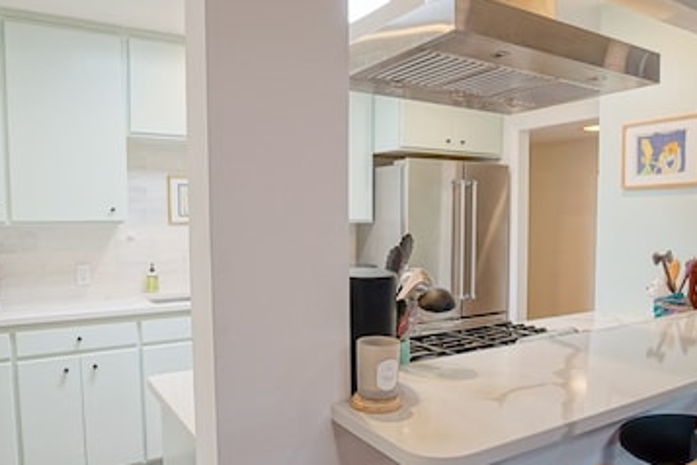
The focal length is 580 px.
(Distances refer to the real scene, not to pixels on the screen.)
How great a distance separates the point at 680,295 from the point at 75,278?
10.7 ft

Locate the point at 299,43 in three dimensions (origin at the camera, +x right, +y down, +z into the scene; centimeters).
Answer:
(-9, -37, 118)

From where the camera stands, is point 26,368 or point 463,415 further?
point 26,368

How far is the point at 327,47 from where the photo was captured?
3.97 feet

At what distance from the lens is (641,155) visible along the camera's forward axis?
9.35ft

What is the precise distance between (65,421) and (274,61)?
8.27 ft

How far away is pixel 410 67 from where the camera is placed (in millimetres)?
1675

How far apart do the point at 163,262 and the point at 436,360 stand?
8.19 feet

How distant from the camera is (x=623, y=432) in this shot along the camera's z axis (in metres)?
1.64

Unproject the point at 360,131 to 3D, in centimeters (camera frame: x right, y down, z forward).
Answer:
(9, -68, 401)

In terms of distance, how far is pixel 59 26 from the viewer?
124 inches

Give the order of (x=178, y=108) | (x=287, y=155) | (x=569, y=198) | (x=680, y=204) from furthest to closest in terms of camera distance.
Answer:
1. (x=569, y=198)
2. (x=178, y=108)
3. (x=680, y=204)
4. (x=287, y=155)

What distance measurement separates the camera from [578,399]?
1.29 meters

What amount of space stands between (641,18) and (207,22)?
8.20 ft

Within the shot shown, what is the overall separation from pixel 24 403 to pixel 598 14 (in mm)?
3471

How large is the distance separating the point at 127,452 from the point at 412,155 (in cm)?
251

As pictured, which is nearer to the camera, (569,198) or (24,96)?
(24,96)

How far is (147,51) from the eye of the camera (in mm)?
3397

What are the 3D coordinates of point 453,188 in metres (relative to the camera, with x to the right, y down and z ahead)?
(0.70, -0.28, 3.78)

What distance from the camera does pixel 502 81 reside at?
1.83 metres

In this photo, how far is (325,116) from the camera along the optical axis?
1213 mm

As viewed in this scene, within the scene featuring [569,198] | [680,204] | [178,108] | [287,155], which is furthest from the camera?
[569,198]

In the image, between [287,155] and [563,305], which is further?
[563,305]
